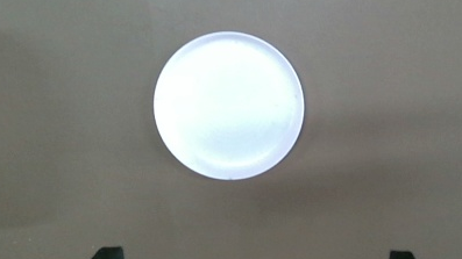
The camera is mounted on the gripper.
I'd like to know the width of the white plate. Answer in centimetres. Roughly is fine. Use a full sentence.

Measured across, the white plate comes to 19 centimeters.

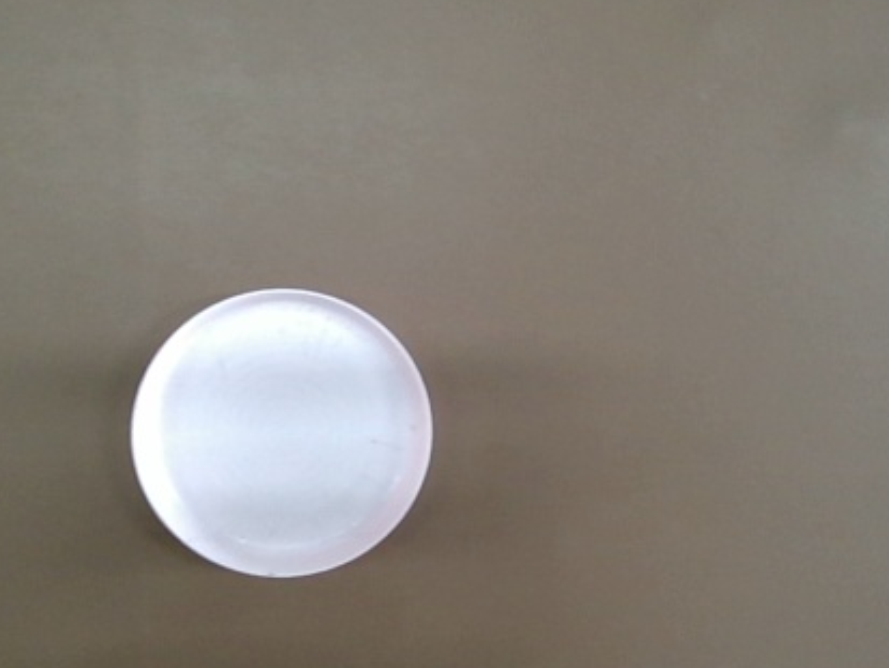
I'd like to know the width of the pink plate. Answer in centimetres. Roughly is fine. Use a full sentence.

Measured across, the pink plate comes to 19 centimeters.

